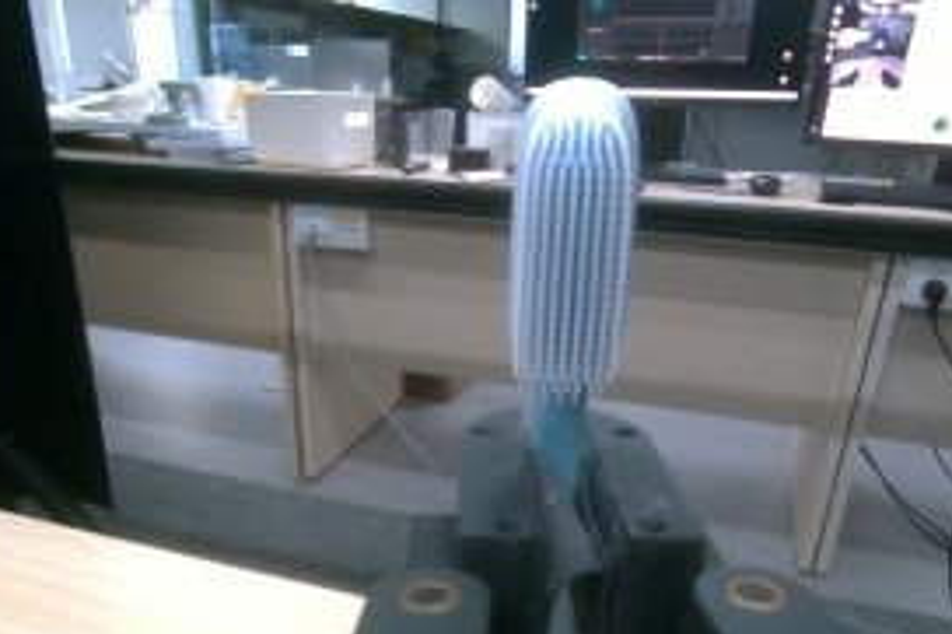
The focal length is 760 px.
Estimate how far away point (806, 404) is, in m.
1.428
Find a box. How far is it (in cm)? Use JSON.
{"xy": [309, 127], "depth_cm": 146.0}
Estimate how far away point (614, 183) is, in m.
0.077
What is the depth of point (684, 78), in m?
1.659
